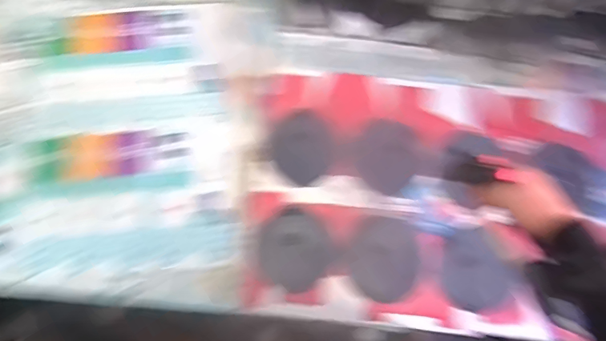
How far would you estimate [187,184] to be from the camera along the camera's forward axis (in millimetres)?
836

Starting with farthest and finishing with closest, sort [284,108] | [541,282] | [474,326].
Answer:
[284,108] > [474,326] > [541,282]

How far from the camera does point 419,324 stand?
76.3 centimetres

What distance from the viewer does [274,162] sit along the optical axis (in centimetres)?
85.5

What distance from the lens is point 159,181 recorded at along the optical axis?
838mm

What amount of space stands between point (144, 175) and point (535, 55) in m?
0.788

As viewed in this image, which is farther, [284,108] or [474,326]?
[284,108]

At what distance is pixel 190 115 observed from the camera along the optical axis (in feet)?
2.867

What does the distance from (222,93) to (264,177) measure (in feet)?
0.615

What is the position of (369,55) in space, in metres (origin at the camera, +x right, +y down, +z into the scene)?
(0.134, -0.233, 0.918)

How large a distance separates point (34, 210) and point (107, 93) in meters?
0.257

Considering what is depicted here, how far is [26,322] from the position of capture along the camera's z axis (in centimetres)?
158.7

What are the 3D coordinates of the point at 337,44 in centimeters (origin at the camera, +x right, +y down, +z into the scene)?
(6.9, -25.5, 91.4)

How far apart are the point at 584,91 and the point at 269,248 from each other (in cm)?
72.1

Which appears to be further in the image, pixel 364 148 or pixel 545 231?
pixel 364 148

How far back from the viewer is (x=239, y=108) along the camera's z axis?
0.868m

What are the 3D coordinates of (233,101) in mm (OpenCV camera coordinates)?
(-134, -134, 874)

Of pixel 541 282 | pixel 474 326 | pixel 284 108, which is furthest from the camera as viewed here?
pixel 284 108

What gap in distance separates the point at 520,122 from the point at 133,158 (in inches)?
29.17

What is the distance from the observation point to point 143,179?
2.753ft

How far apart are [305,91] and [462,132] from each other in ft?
1.024

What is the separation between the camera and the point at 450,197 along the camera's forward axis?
0.818 metres

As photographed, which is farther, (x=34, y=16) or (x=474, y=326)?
(x=34, y=16)
